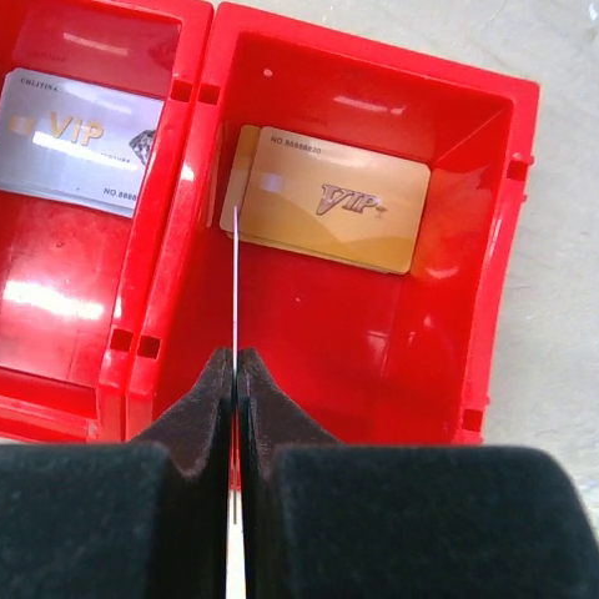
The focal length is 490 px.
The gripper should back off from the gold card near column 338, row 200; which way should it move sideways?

left

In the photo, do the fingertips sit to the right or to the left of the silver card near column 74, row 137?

right

